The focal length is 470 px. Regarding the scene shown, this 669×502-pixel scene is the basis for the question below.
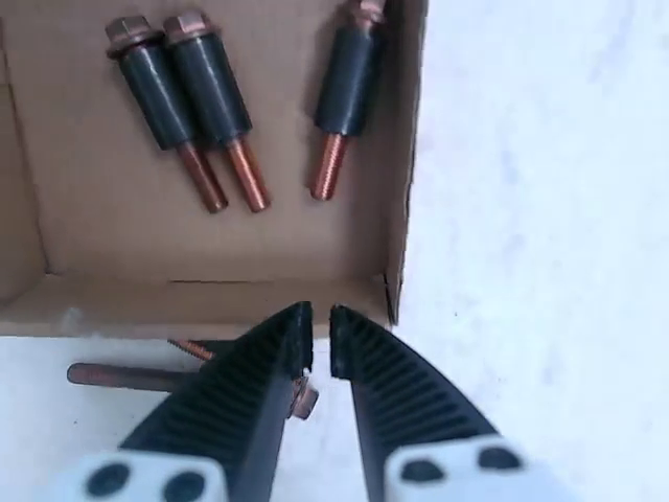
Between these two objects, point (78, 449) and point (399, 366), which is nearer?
point (399, 366)

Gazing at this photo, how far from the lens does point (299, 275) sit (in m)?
0.199

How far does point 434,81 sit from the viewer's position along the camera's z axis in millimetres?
174

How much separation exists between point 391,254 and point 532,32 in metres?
0.094

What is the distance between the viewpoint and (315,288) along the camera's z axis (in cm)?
19.3

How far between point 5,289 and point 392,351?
15.6 centimetres

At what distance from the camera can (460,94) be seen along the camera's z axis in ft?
0.576

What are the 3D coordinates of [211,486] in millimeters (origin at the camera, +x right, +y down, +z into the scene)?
(-20, 36, 72)

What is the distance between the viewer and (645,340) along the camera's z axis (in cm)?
21.0

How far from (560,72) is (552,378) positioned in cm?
13.3

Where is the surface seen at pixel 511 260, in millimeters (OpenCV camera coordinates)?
(69, 4, 198)

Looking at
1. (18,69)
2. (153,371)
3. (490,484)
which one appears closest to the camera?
(490,484)

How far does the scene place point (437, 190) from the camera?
0.188 meters

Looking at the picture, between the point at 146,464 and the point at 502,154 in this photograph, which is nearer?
the point at 146,464

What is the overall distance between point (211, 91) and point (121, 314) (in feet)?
0.282

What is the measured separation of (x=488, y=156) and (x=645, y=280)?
0.088m

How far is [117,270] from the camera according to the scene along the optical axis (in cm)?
20.1

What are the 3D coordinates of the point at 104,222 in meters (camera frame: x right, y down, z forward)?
(-0.100, -0.012, 0.195)

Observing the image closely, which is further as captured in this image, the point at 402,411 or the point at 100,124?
the point at 100,124

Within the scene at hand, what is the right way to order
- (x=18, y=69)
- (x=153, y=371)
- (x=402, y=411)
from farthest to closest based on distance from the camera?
(x=153, y=371) > (x=18, y=69) > (x=402, y=411)

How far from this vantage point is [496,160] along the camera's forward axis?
18.4cm

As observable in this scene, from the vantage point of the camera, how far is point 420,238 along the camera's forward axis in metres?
0.195

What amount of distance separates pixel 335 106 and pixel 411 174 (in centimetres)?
3.8
